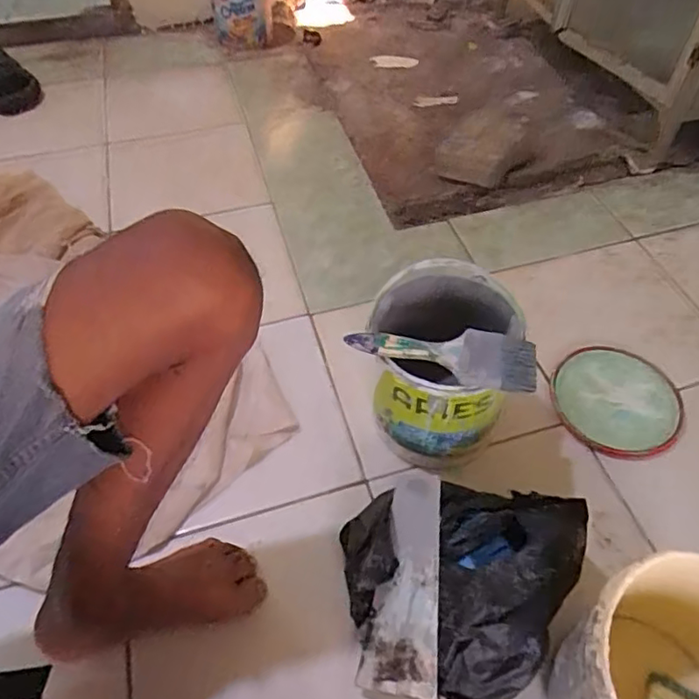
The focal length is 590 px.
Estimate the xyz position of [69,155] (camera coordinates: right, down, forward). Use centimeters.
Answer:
(-68.4, -47.6, 144.5)

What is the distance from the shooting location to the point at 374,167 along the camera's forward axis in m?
1.293

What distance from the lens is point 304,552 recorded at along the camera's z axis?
734 mm

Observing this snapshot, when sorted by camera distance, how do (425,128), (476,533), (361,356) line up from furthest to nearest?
(425,128) → (361,356) → (476,533)

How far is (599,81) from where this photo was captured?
1.312 meters

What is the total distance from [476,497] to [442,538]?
6.2 centimetres

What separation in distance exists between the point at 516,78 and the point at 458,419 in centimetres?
122.9

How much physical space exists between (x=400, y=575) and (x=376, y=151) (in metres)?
0.991

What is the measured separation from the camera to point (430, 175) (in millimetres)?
1210

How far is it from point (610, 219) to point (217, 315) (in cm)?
92.2

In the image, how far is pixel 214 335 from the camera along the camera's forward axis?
1.518 ft

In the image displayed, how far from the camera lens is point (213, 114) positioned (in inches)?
60.27

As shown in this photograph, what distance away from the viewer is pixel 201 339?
0.463 metres

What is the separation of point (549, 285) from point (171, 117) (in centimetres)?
111.8

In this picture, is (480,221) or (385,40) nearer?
(480,221)

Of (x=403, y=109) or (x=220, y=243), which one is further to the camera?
(x=403, y=109)

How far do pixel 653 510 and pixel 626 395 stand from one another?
0.163m

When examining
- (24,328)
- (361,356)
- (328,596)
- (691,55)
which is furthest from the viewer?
(691,55)

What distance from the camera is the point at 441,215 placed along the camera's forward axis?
111.8cm

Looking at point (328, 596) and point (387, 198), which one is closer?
point (328, 596)

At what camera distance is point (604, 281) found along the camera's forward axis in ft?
3.317

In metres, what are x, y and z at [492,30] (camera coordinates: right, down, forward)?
(0.438, -0.976, 1.744)

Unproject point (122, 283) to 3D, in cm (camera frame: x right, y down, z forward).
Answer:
(-16.8, -4.9, 44.0)
